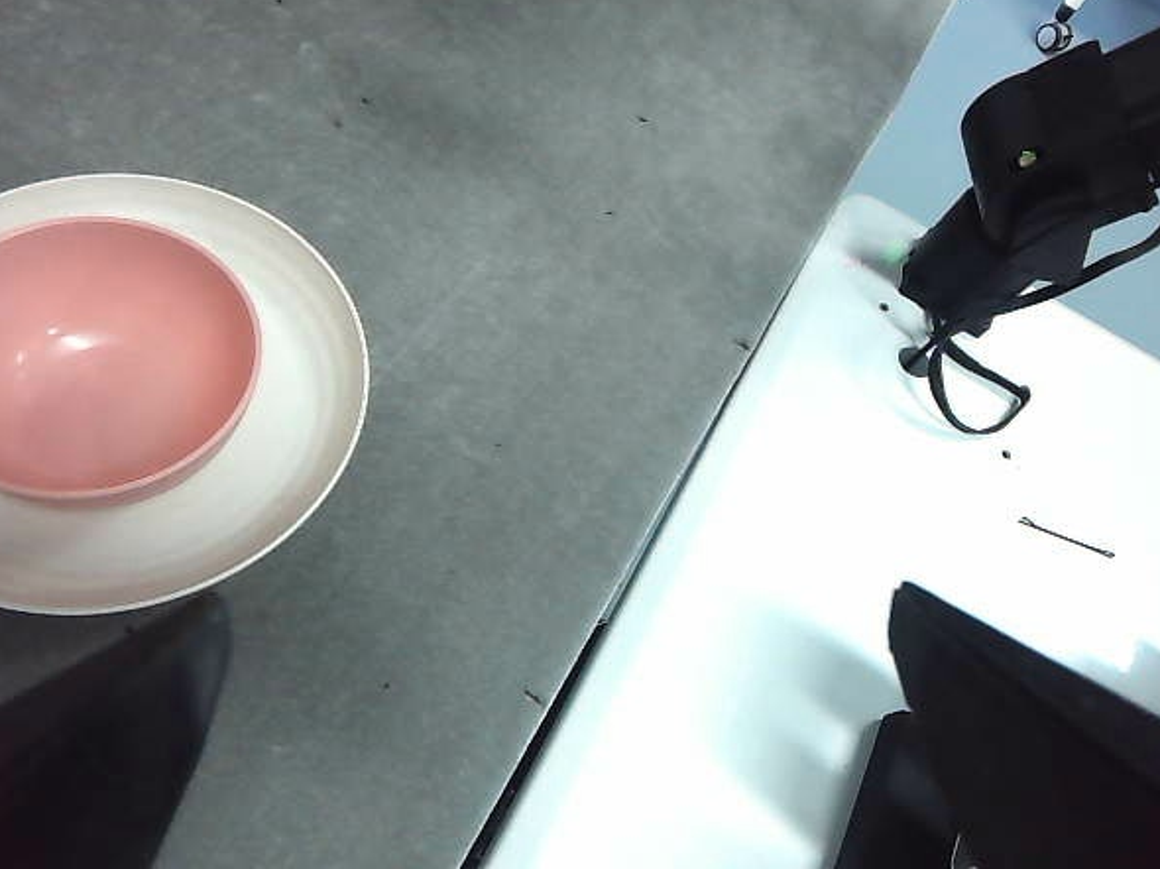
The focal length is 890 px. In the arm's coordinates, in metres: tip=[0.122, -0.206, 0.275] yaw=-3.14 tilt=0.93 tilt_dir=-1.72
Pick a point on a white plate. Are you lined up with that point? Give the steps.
White plate: at (0, 549)
Where the gripper would land if lowered straight down: (430, 834)
Offset right in the image ≈ -0.170 m
Offset up in the image ≈ 0.092 m
Image right, in the arm's axes = (cos(yaw), sin(yaw)) = (cos(-3.14), sin(-3.14)) = (-1.000, -0.002)
Image up, in the arm's axes = (-sin(yaw), cos(yaw)) = (0.002, -1.000)
Move = offset right × image right + offset up × image up = -0.170 × (-1.000, -0.002) + 0.092 × (0.002, -1.000) = (0.170, -0.092) m
Target = tip + move = (0.122, -0.206) + (0.170, -0.092) = (0.292, -0.298) m
Length of the move = √(0.170² + (-0.092)²) = 0.193 m
Lined up (within 0.02 m)? 0.193 ≥ 0.02, so no
